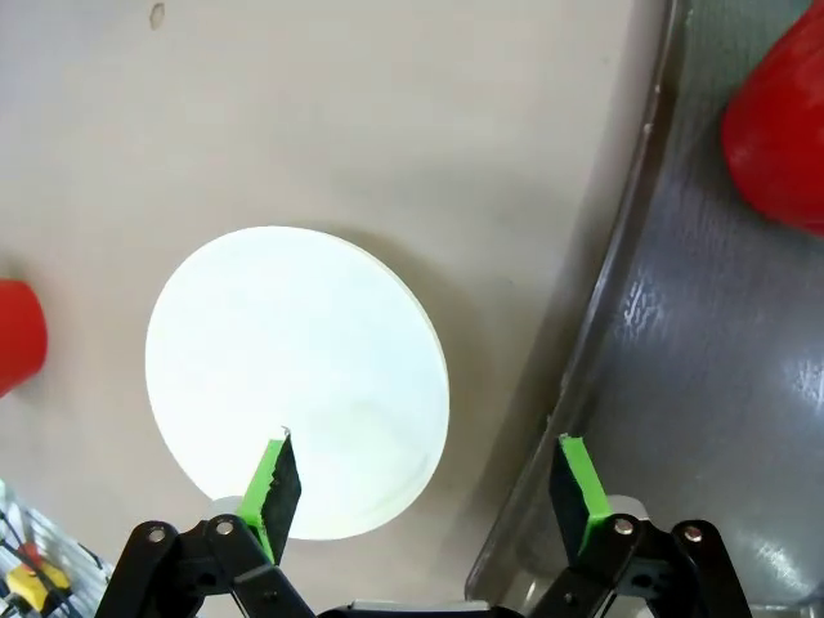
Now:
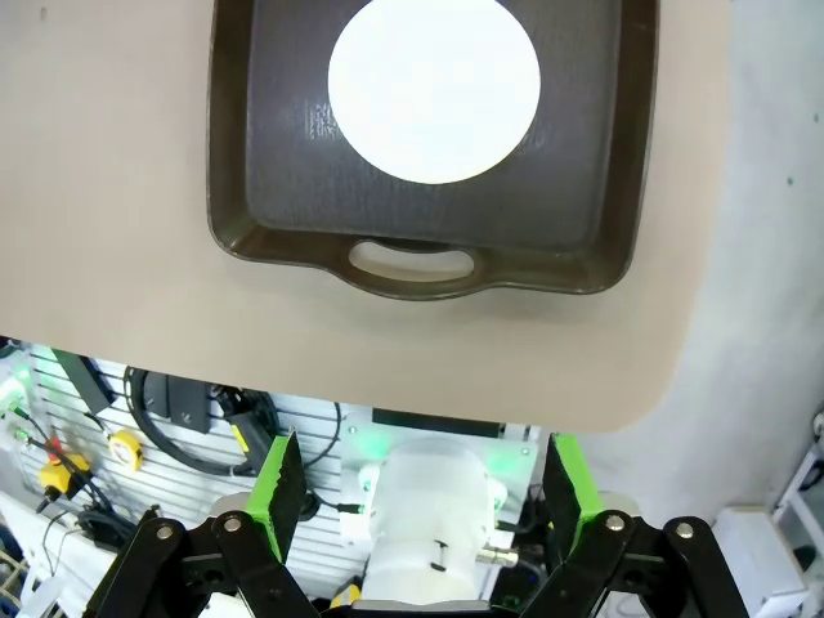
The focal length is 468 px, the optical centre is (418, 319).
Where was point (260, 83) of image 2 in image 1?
[609, 383]
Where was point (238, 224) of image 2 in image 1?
[494, 574]
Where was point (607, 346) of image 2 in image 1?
out of view
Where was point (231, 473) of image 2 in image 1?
out of view
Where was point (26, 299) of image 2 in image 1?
[39, 466]
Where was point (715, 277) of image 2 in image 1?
hidden
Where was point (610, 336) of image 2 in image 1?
out of view
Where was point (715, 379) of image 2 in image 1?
hidden
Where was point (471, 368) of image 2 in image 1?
out of view
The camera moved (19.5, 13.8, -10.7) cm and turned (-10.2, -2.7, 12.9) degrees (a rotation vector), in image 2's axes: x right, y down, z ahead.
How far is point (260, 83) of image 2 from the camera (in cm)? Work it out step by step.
Same point in image 1: (609, 383)
Lens distortion: too large to triangulate
Depth by eye ≈ 28.2 cm
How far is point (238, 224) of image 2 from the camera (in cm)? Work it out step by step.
Same point in image 1: (494, 574)
Lens distortion: too large to triangulate
Depth by eye ≈ 31.4 cm
